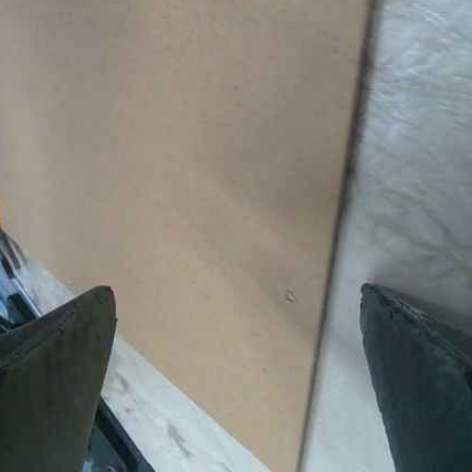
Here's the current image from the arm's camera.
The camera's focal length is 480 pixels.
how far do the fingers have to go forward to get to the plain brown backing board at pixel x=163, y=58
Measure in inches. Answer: About 3.2 in
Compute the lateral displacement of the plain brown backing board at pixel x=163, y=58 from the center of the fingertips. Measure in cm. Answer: 2.7 cm left
